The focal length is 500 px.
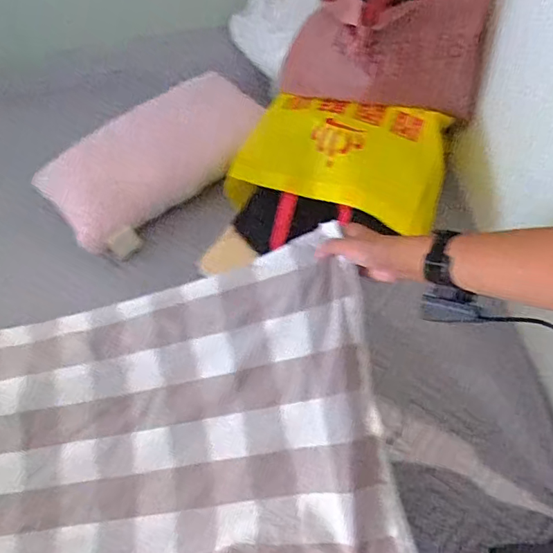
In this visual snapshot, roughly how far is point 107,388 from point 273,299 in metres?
0.295

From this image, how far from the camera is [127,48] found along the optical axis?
1.334 meters

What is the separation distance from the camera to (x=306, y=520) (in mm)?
634

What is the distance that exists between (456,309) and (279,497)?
1.107 feet

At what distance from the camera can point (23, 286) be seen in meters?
0.962

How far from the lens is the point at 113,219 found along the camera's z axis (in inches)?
35.89

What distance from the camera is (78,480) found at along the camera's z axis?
2.381 feet

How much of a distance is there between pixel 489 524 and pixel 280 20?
3.206 ft

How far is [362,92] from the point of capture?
902mm

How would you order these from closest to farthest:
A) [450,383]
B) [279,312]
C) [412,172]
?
[279,312] → [450,383] → [412,172]

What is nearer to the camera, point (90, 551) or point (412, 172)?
point (90, 551)

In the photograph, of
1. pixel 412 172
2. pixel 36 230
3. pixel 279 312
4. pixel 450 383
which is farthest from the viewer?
pixel 36 230

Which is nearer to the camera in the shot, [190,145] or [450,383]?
[450,383]

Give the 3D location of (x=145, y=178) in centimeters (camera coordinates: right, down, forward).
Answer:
(-25.2, -18.8, 96.2)

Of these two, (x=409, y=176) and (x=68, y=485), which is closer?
(x=68, y=485)

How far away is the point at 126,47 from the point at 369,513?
125.9 cm

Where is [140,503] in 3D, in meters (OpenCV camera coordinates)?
(-0.195, 0.325, 0.708)

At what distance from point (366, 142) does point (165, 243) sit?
1.396 ft

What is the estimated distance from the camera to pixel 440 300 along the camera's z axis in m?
0.567

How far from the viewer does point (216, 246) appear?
94.8cm

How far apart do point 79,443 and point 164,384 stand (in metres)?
0.160

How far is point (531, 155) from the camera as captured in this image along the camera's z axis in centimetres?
86.7

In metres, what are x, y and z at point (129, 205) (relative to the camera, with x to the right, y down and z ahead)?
(-0.274, -0.131, 0.929)
